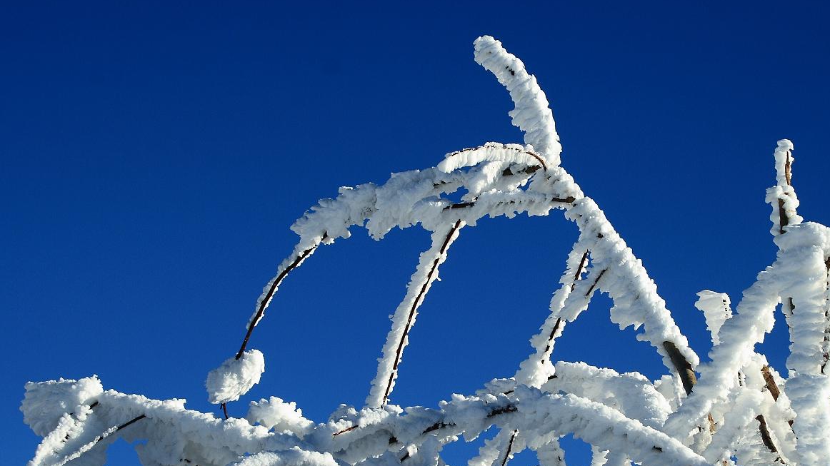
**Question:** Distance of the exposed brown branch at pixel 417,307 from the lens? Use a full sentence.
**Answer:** The camera is separated from the exposed brown branch at pixel 417,307 by 0.982 m.

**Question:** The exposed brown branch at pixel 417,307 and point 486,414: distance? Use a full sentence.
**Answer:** The real-world distance between the exposed brown branch at pixel 417,307 and point 486,414 is approximately 0.161 m.

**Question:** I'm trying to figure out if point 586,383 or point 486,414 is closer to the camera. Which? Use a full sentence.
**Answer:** In the comparison between point 586,383 and point 486,414, the closer to the camera is point 486,414.

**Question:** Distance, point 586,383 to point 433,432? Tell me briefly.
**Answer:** Point 586,383 and point 433,432 sit about 0.185 m from each other.

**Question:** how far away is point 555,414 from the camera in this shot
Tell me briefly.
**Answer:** The distance from the camera to point 555,414 is 0.831 m.

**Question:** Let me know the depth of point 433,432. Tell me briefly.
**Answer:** Point 433,432 appears at a camera distance of 0.860 m.

